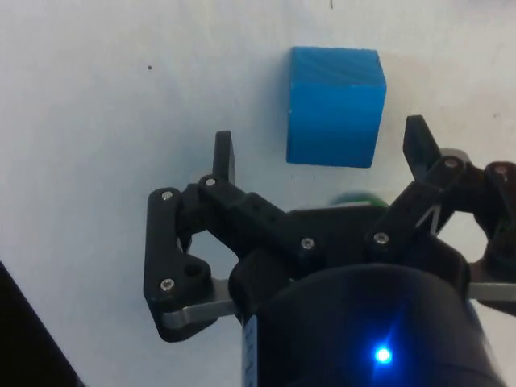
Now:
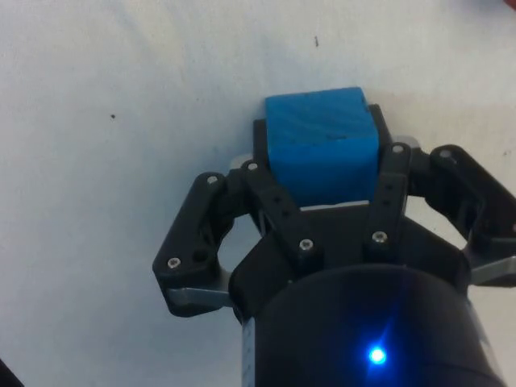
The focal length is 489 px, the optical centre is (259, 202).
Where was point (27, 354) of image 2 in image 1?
[55, 299]
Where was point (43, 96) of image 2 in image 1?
[90, 47]
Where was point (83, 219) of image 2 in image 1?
[116, 166]
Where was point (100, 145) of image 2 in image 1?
[136, 95]
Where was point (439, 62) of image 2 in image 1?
[440, 25]
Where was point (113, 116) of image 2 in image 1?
[150, 67]
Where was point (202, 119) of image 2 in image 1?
[228, 73]
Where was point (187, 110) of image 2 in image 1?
[215, 64]
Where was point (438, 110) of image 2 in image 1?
[438, 70]
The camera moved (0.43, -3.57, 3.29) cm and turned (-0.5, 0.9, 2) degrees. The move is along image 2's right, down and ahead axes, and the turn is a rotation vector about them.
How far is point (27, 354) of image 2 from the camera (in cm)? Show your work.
Same point in image 1: (55, 299)
Lens distortion: small
With the camera's turn undone = (55, 299) rotated by (0.5, -0.9, -2) degrees = (50, 302)
Disparity in y = 302 - 354 = -52 px
Pixels from centre = 302 - 202 = 100 px
Depth = (focal length * move down - pixels from centre * move ahead) / disparity = (489 * (-3.57) - 100 * 3.29) / (-52) = (-1745.73 - 329) / (-52) = -2074.73 / (-52) = 39.9 cm
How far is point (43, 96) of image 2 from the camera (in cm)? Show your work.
Same point in image 1: (90, 47)
Lens distortion: small
With the camera's turn undone = (90, 47) rotated by (0.5, -0.9, -2) degrees = (75, 48)
Disparity in y = 48 - 96 = -48 px
Pixels from centre = 48 - 202 = -154 px
Depth = (focal length * move down - pixels from centre * move ahead) / disparity = (489 * (-3.57) - (-154) * 3.29) / (-48) = (-1745.73 - (-506.66)) / (-48) = -1239.07 / (-48) = 25.8 cm
